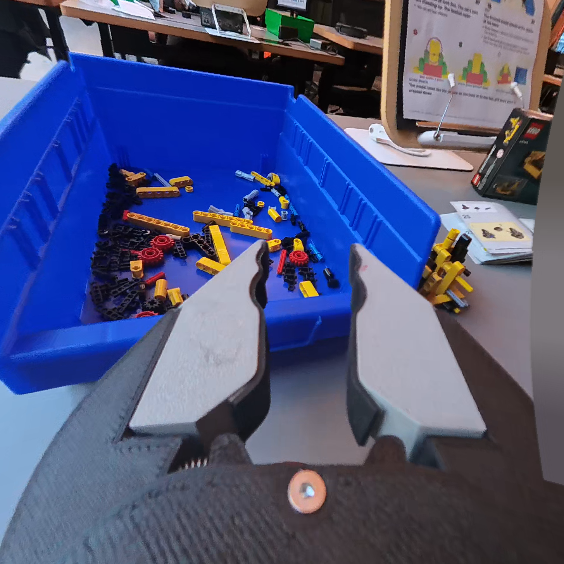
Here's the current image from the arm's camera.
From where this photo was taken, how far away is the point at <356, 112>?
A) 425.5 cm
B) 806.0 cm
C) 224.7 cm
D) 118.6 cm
C
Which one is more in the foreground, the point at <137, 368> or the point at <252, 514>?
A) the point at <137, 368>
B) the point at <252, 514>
B
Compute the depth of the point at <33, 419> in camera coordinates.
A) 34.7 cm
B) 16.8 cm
B
